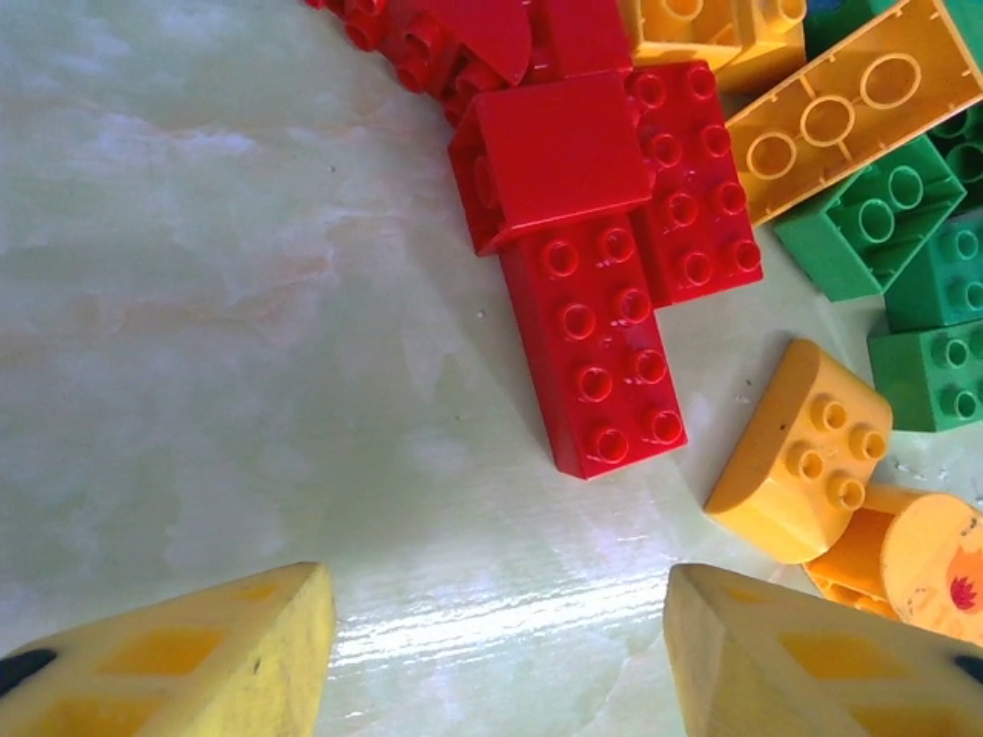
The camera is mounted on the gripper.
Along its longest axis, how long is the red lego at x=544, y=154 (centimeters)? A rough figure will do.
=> 5 centimetres
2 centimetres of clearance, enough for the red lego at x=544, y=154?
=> No
